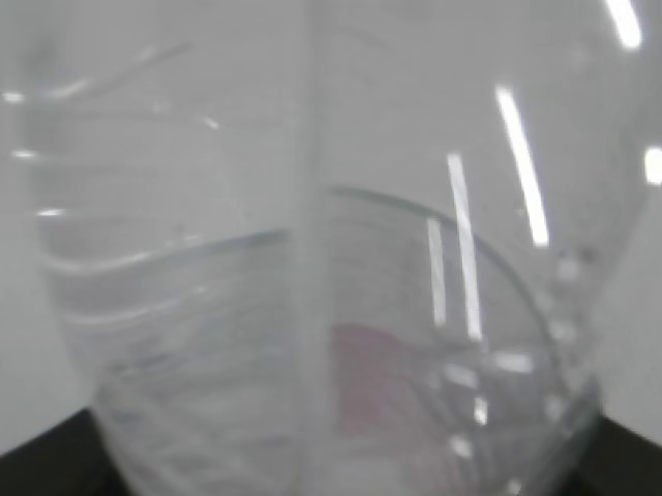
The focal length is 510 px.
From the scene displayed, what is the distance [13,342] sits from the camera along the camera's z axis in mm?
375

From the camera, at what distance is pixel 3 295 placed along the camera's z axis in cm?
38.5

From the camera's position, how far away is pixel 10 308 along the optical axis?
1.255 feet

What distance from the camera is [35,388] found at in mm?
365
